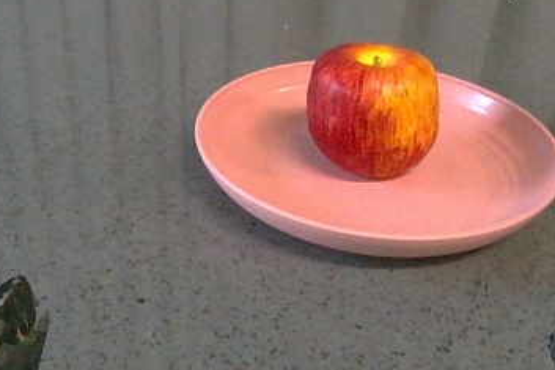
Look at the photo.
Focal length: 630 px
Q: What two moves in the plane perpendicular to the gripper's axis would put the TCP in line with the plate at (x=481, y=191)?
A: 125 mm to the right, 114 mm down
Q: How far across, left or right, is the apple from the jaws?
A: 62 mm to the right
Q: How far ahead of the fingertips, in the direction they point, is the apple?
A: Around 196 mm
